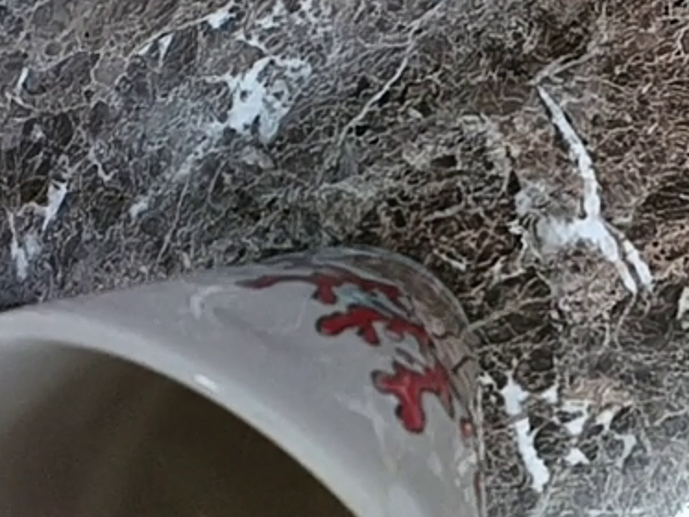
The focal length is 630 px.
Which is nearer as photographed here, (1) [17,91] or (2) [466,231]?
(2) [466,231]

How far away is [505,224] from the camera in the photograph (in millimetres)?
191

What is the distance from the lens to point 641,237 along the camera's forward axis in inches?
7.12

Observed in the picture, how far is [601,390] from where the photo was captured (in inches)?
7.30

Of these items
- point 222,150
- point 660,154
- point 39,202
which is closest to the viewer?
point 660,154

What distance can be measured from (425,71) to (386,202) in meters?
0.044

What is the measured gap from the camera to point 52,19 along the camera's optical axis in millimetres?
229

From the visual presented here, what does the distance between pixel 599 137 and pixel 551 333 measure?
6.3 centimetres

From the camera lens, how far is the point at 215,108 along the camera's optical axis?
0.698ft

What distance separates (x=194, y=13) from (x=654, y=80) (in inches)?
6.26

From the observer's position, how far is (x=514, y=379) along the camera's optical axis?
0.192 meters

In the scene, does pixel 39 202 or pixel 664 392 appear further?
pixel 39 202

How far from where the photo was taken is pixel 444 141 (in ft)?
0.639

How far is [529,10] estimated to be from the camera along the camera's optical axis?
0.611ft

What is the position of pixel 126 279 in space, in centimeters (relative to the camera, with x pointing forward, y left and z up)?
(22.3, 8.0, -0.8)

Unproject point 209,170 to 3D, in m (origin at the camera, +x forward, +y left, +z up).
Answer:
(0.214, 0.046, 0.030)

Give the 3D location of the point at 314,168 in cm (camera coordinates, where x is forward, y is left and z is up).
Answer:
(20.5, 1.0, 2.9)

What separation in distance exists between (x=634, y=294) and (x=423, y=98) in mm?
90

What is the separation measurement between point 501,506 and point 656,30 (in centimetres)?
16.4

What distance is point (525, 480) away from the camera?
192 mm

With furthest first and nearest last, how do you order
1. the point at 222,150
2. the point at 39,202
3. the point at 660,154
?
the point at 39,202 → the point at 222,150 → the point at 660,154

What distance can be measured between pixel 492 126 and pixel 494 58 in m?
0.022

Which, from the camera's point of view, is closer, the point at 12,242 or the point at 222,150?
the point at 222,150
